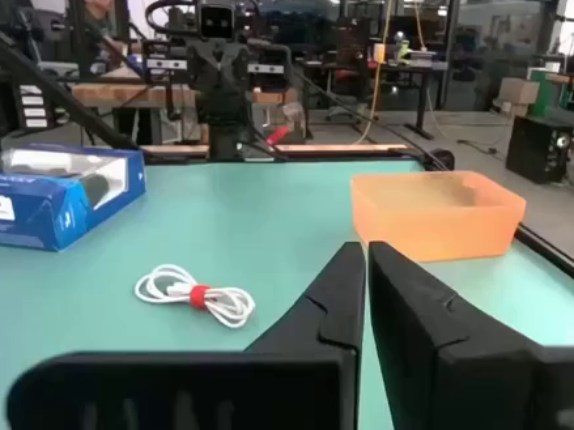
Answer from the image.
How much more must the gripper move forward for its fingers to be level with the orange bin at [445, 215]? Something like 32.5 centimeters.
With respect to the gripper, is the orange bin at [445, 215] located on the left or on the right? Right for the orange bin at [445, 215].
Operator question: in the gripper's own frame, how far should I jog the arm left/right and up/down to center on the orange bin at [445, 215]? Move 11.1 centimeters right and 13.1 centimeters down.
